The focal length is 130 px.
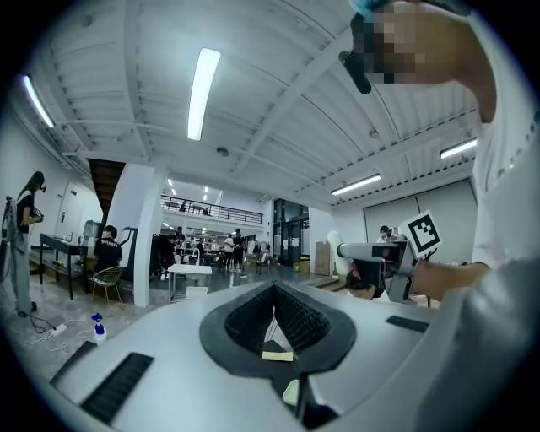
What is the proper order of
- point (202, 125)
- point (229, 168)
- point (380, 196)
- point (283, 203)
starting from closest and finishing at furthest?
point (202, 125), point (229, 168), point (380, 196), point (283, 203)

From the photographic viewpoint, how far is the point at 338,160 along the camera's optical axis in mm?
2206

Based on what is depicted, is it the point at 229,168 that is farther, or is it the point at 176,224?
the point at 176,224

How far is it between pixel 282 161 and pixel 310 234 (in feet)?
10.89

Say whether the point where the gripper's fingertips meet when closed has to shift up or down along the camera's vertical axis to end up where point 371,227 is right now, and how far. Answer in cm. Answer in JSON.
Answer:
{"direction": "down", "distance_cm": 25.4}

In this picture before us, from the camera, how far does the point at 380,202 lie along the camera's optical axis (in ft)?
10.63

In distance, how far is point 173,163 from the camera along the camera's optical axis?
2.07 m

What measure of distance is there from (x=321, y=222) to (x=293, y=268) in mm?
2236

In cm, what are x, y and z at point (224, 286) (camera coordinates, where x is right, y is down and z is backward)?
(-105.9, 153.9, -255.8)

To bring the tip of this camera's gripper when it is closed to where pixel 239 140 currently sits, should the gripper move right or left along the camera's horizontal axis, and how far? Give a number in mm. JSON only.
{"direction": "left", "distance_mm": 536}

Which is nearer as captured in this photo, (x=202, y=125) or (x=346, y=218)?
(x=202, y=125)

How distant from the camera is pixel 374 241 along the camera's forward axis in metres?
3.30

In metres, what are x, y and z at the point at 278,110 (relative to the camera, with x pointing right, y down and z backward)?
(0.085, -1.236, -1.221)

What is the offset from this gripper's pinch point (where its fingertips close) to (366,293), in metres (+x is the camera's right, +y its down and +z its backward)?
(0.622, 0.447, -0.547)

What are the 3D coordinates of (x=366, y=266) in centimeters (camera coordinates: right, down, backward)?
(19.1, 9.8, -21.3)

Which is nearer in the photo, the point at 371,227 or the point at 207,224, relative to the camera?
the point at 371,227

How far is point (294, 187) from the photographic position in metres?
3.43

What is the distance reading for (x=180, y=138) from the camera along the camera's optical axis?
171.3cm

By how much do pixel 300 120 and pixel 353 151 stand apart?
1161 millimetres

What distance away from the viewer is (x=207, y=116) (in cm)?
140.1

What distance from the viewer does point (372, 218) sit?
136.40 inches

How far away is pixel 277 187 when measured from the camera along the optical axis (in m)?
3.30

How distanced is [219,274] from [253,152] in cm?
342.0

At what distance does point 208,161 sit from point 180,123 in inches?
39.40

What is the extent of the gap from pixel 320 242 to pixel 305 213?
1269 mm

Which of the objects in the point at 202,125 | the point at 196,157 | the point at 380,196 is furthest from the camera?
the point at 380,196

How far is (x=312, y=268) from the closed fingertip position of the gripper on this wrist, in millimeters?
5212
